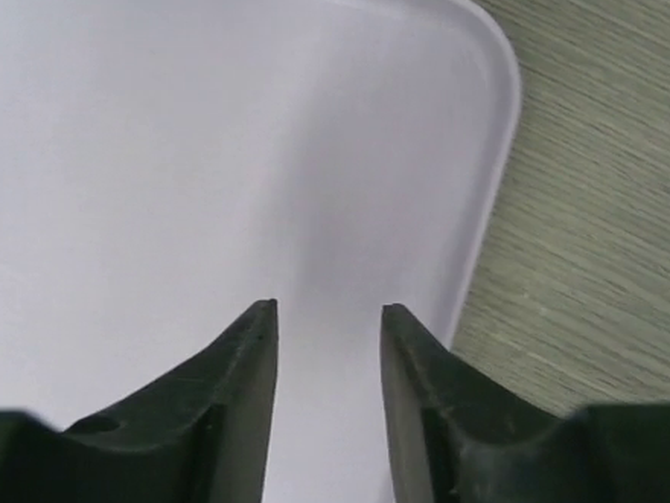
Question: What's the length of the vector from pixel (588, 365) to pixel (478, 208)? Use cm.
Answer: 7.2 centimetres.

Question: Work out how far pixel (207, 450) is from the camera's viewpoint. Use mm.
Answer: 64 millimetres.

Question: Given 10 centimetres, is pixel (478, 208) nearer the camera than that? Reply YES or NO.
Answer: NO.

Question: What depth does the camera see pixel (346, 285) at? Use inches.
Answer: 8.6 inches.

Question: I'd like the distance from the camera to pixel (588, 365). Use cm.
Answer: 22.0 centimetres.

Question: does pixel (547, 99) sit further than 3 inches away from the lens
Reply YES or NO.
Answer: YES.

